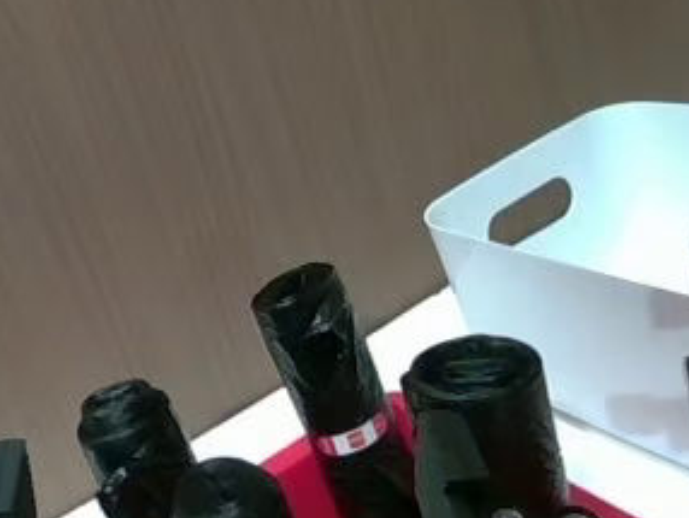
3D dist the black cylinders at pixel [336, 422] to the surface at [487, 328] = 18cm
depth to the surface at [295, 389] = 45cm
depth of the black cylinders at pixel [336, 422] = 45cm
